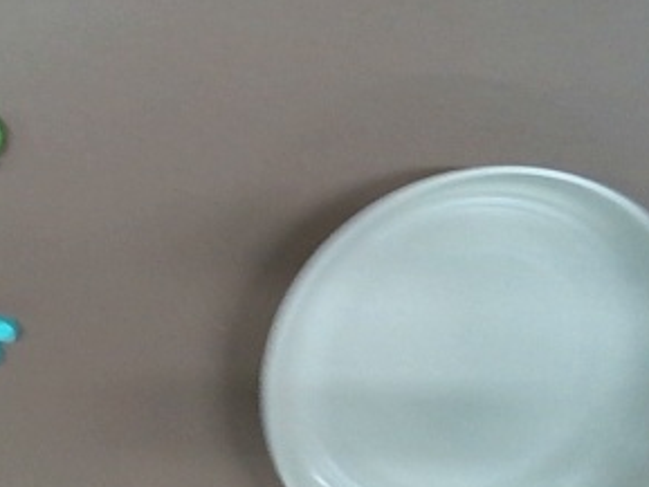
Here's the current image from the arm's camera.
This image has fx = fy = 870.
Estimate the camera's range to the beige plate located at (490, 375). Maybe 41.7 centimetres.
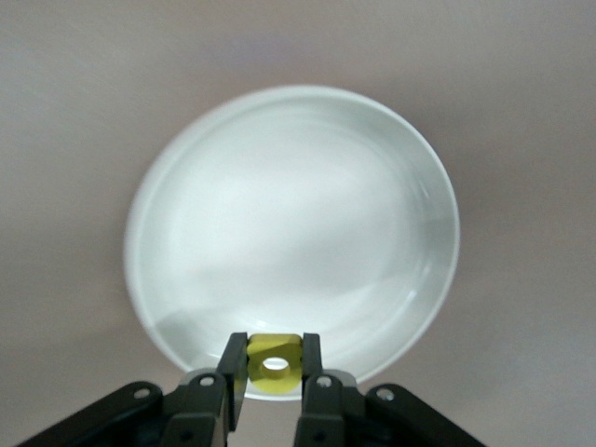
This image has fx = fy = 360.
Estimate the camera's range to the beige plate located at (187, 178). Maybe 19.6 centimetres.
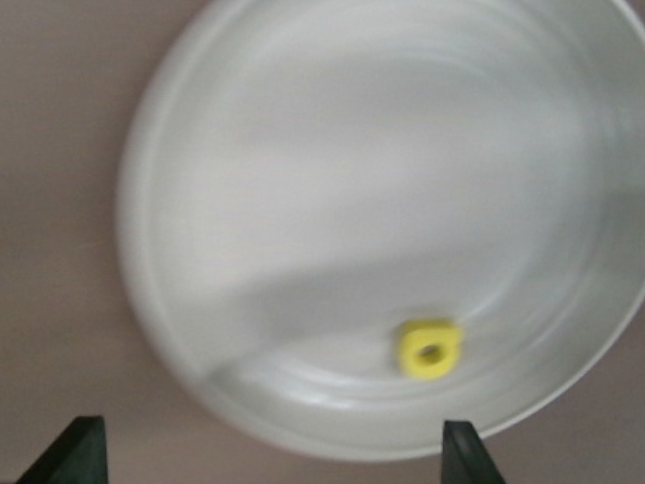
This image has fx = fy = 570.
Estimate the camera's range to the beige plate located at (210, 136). Maybe 19.2 centimetres.
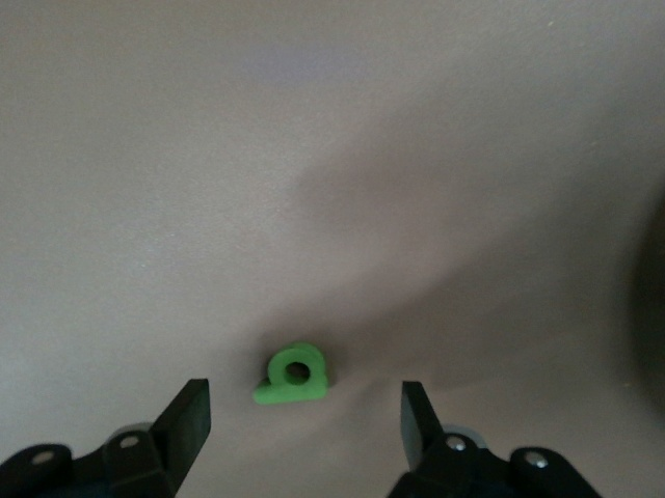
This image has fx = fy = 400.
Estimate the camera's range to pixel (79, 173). Maybe 17.5 centimetres.
